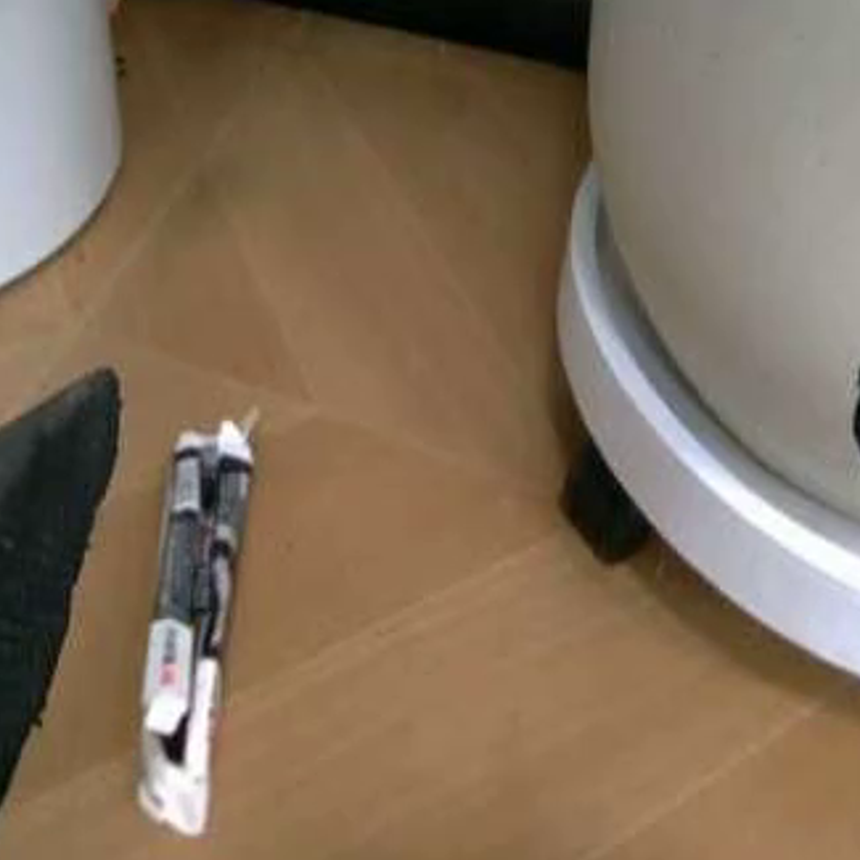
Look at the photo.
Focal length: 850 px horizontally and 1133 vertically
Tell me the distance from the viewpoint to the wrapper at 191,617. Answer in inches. 18.3 inches
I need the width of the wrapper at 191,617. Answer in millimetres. 40 millimetres
